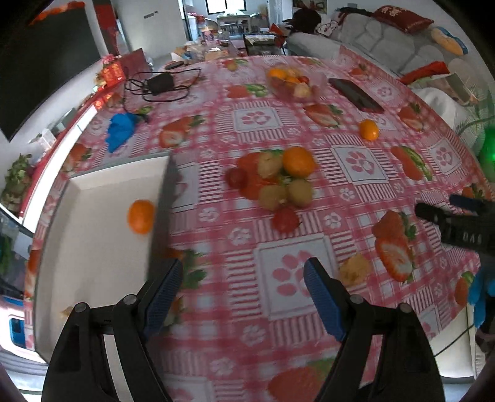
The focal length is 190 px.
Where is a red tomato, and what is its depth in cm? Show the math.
Pixel: (286, 221)
Opposite edges: (277, 210), (292, 231)
Apparent size = √((292 − 277)² + (231 − 210)²) = 26 px
Actual size ≈ 2.6 cm
Distance = focal length × actual size ÷ apparent size = 190 × 2.6 ÷ 26 = 19.0 cm
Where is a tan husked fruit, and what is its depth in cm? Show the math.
Pixel: (272, 196)
Opposite edges: (258, 198), (286, 198)
Apparent size = 286 − 258 = 28 px
Actual size ≈ 2.7 cm
Distance = focal length × actual size ÷ apparent size = 190 × 2.7 ÷ 28 = 18.3 cm
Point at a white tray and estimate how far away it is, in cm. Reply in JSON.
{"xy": [93, 260], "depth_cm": 17.3}
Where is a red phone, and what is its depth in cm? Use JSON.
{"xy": [346, 87], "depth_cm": 33.3}
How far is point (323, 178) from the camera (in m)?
0.21
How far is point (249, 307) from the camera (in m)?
0.15
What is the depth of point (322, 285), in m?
0.08
